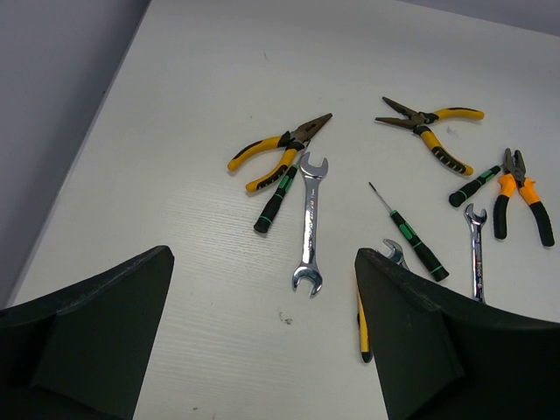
If the gripper drifted off the screwdriver at (432, 264) and ended up over the wrench at (308, 269), which way did it drift, right or left?
a: right
b: left
b

If I exchange the positions of the screwdriver at (432, 264) and the wrench at (308, 269), which way does the screwdriver at (432, 264) travel in this photo, left or right?
a: right
b: left
b

